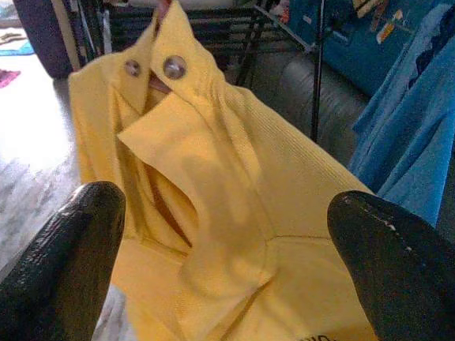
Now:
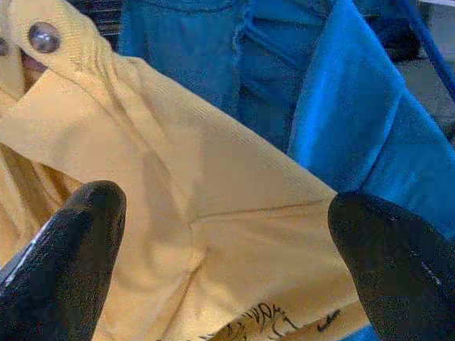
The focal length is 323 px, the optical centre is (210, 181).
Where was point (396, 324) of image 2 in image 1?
on the gripper
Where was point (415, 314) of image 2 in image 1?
on the gripper
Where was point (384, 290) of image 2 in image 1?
on the gripper
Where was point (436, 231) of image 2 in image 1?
on the gripper
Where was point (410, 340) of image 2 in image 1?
on the gripper
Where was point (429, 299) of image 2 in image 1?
on the gripper
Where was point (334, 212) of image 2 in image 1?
on the gripper
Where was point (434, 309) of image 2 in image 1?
on the gripper
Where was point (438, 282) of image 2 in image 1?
on the gripper
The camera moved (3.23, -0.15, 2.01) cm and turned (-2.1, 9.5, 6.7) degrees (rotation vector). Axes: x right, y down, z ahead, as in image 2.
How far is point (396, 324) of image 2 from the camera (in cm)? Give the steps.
Match in image 1: it moves with the camera, so can't triangulate
Estimated depth ~ 7.3 cm
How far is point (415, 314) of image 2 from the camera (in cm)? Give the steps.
Match in image 1: it moves with the camera, so can't triangulate
Estimated depth ~ 6.7 cm
